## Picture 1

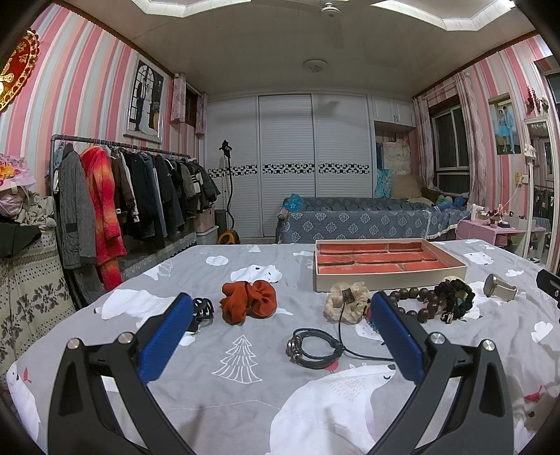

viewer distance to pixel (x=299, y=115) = 335 cm.
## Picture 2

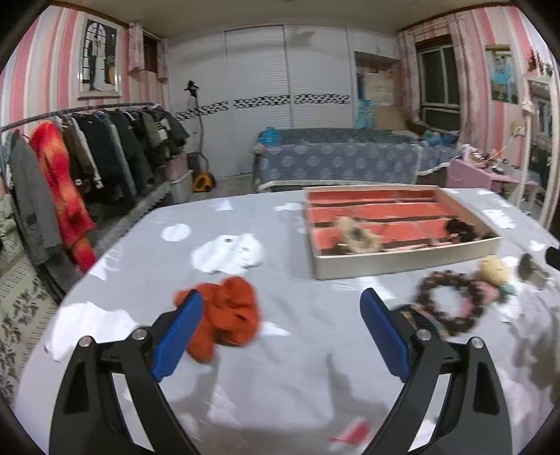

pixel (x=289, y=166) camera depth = 145 cm.
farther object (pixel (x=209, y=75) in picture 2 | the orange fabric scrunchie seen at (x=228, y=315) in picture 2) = Pixel (x=209, y=75) in picture 2.
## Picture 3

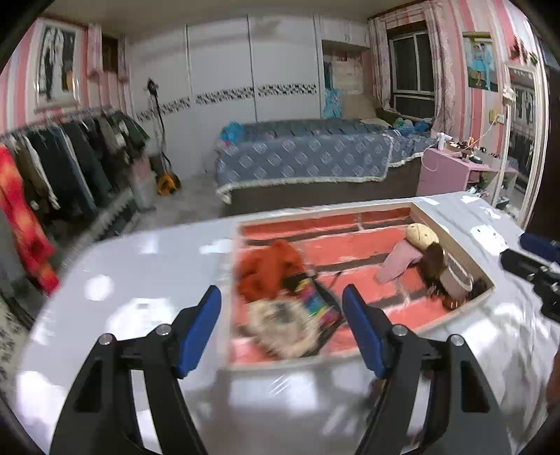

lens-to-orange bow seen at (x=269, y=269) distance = 22 cm.
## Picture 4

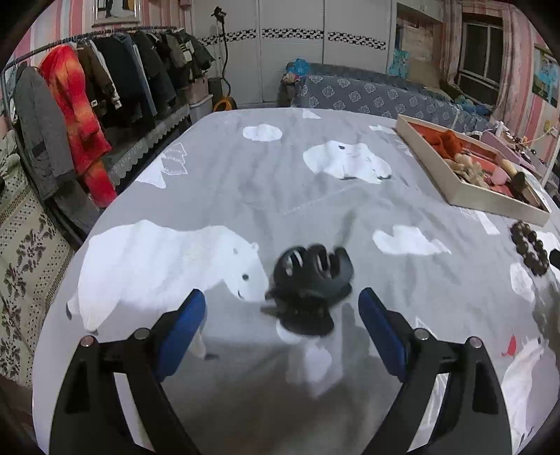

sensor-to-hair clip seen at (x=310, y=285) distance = 11 cm.
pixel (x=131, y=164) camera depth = 121 cm.
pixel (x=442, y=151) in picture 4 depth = 24 cm.
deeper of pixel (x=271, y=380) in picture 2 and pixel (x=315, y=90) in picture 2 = Pixel (x=315, y=90) in picture 2.
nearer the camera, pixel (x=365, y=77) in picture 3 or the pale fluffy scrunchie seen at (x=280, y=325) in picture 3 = The pale fluffy scrunchie seen at (x=280, y=325) in picture 3.
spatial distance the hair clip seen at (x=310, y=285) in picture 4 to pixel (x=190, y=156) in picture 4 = 24 cm.
